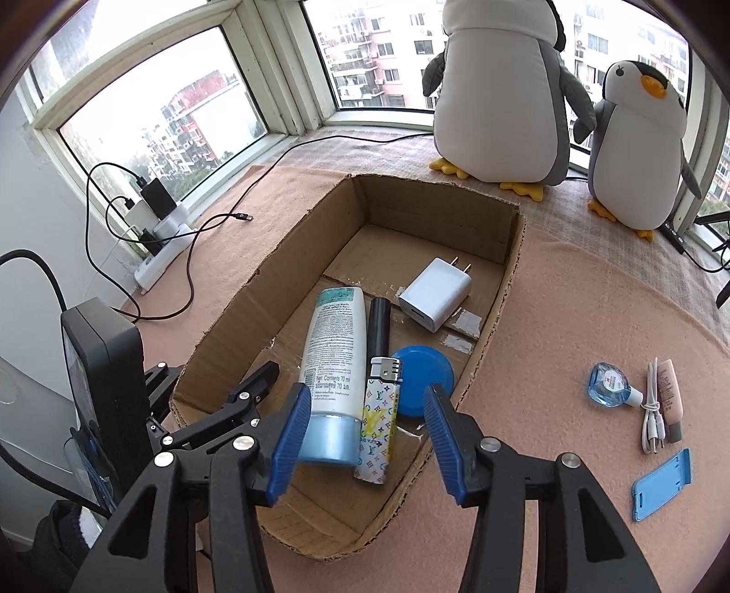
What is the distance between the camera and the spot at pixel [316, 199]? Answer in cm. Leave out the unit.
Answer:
34
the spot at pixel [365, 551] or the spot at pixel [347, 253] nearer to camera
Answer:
spot at pixel [365, 551]
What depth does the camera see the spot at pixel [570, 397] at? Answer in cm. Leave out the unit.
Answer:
16
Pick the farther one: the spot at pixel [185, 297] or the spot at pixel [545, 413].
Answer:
spot at pixel [185, 297]
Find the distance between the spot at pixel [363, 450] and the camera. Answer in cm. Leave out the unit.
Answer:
16
